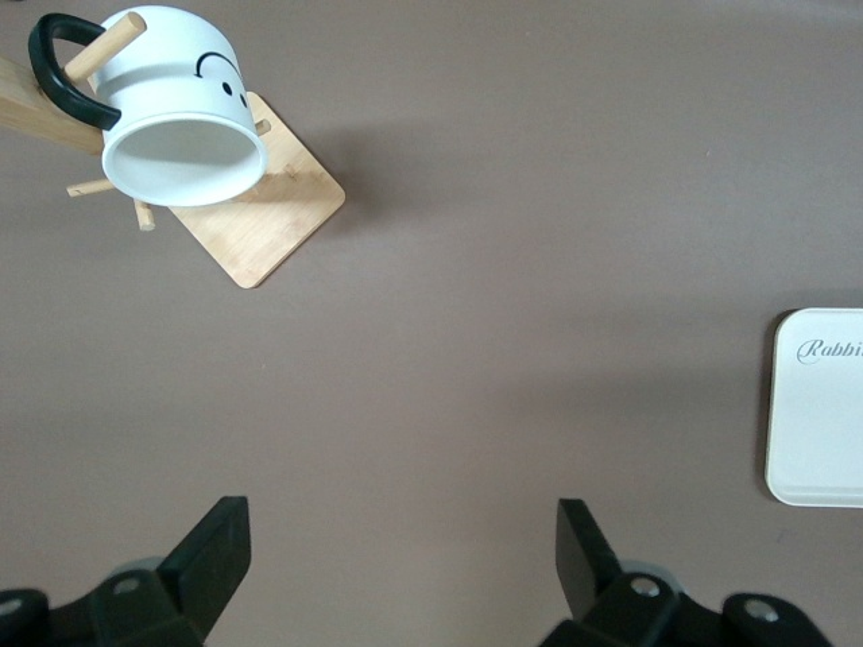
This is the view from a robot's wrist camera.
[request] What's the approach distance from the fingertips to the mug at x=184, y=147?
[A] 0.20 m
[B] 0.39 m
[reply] A
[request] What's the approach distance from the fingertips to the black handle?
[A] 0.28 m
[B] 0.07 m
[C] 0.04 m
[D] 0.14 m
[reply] D
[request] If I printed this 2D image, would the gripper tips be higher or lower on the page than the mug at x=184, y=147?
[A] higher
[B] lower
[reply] B
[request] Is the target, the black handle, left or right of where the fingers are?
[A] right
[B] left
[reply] B
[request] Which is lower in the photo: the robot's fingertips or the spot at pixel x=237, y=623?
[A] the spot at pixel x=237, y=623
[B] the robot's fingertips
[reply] A
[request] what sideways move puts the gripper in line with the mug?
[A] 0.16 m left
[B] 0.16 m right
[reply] A
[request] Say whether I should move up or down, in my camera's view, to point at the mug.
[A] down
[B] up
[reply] B
